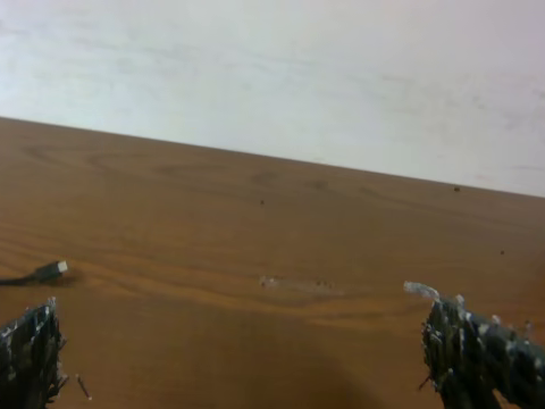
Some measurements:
Looking at point (153, 144) and point (21, 383), the one further back is point (153, 144).
Given point (195, 244) and point (359, 333), the farther one from the lens is point (195, 244).
The z-distance from the camera to point (102, 251) is 34.7 cm.
The real-world distance between point (102, 251) and point (354, 85) is approximately 43.5 cm.
The distance separating point (359, 333) and point (153, 144) is roughly 42.1 cm.
The estimated distance from point (321, 38) to point (195, 244) is 35.8 cm.
